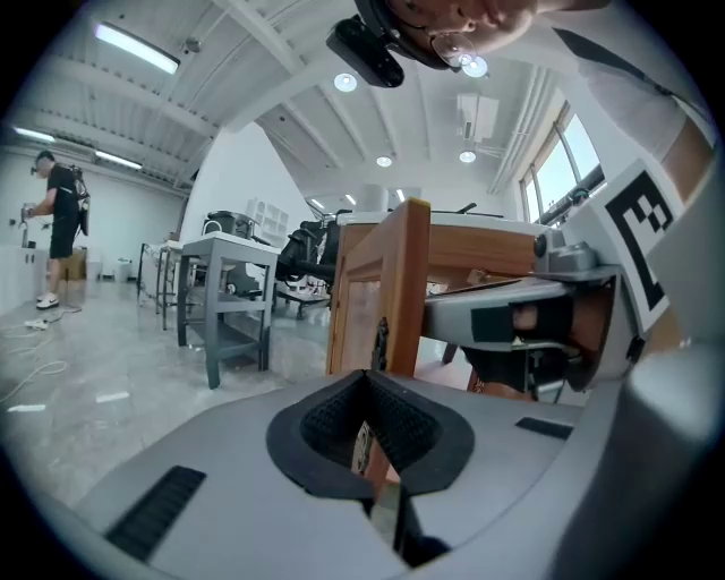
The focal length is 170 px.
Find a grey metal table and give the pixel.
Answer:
(227, 295)

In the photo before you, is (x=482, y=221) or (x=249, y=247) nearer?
(x=482, y=221)

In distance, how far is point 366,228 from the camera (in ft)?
1.12

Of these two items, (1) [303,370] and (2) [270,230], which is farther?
(2) [270,230]

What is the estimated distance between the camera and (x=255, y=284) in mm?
2065

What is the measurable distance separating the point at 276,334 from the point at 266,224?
10.469 ft

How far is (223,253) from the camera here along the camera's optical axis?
643mm

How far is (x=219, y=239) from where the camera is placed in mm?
615

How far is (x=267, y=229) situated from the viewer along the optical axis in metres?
3.29

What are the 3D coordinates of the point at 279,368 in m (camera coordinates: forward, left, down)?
(0.949, 0.509, 0.501)

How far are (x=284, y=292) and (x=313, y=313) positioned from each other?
37.9 cm

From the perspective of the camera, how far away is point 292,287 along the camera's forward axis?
1.70 metres

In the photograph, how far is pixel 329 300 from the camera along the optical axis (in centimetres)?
151.1

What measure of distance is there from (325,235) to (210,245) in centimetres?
126.2

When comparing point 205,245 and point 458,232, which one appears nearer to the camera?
point 458,232

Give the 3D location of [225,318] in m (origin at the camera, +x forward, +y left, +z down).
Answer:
(1.173, 1.100, 0.250)

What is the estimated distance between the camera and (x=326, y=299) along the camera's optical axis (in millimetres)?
1529

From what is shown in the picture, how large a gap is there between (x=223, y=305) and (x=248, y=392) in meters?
0.46
